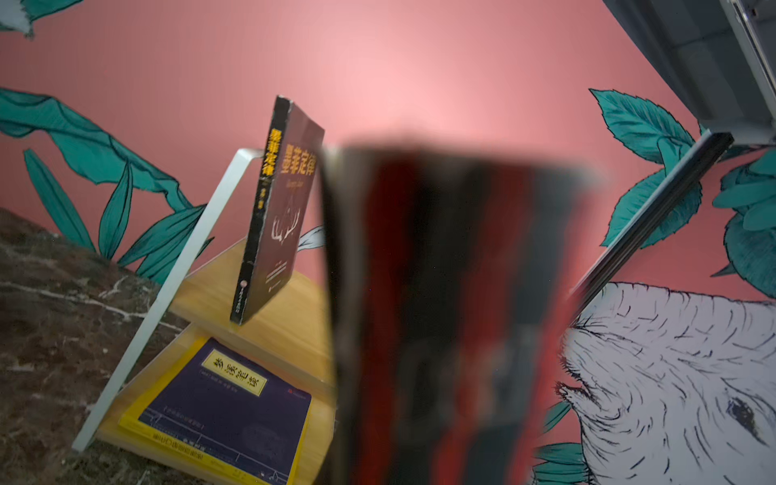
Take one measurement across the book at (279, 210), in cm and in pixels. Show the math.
Real size ≈ 20.9 cm
Edge pixels: (258, 310), (301, 110)
Apparent size = √((301 − 258)² + (310 − 110)²) = 205 px
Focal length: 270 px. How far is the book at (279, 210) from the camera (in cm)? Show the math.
Depth = focal length × real size ÷ apparent size = 270 × 20.9 ÷ 205 = 27.5 cm
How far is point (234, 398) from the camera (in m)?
0.374
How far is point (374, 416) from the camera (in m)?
0.076
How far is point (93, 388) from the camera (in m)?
0.343
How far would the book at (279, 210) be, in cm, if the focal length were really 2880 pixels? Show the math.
Depth = focal length × real size ÷ apparent size = 2880 × 20.9 ÷ 205 = 293.6 cm
